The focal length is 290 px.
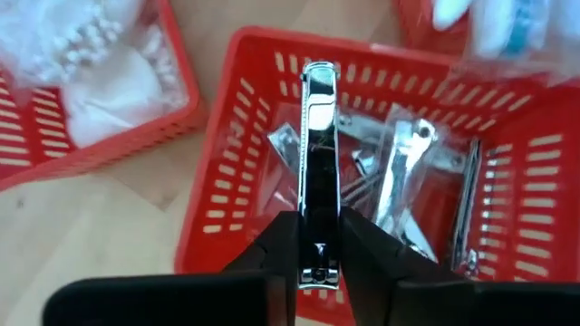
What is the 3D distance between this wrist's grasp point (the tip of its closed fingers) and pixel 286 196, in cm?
6.8

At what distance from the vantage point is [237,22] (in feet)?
0.640

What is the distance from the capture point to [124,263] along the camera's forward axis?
180 mm

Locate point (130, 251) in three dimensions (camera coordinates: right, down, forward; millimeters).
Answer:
(-100, 53, 181)

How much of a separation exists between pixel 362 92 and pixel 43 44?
154 mm

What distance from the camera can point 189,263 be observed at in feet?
0.408

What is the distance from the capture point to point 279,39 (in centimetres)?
12.9

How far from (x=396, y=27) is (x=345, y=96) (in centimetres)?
6.7

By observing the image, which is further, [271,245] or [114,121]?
[114,121]

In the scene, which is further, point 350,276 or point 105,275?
point 105,275

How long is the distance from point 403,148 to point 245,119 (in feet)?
0.274

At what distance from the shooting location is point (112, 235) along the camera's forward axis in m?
0.183

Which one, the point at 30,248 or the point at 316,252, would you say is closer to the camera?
the point at 316,252

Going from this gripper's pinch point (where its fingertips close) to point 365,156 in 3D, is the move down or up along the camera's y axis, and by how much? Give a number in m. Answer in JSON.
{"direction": "up", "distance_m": 0.025}

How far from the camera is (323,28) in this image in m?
0.189

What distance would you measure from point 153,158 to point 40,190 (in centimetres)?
8.0

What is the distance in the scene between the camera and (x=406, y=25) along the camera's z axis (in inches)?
6.72

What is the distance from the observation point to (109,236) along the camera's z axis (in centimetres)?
18.3

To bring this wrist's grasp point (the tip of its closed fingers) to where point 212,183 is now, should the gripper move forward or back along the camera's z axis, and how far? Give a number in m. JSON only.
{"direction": "forward", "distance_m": 0.023}

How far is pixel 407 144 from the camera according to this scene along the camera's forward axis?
15.2 cm

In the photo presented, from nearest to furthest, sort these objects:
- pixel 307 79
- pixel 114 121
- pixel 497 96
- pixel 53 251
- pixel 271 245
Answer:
1. pixel 271 245
2. pixel 307 79
3. pixel 497 96
4. pixel 114 121
5. pixel 53 251

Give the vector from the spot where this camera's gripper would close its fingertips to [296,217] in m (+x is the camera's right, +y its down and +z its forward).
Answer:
(-0.009, -0.003, -0.016)

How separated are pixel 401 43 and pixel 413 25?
0.106 ft

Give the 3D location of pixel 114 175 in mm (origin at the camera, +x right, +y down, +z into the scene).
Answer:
(-114, 6, 187)

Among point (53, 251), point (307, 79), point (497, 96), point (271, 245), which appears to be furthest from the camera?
point (53, 251)

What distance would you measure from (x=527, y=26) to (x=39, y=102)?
0.243m

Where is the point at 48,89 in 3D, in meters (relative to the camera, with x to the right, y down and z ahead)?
(-0.147, -0.047, 0.176)
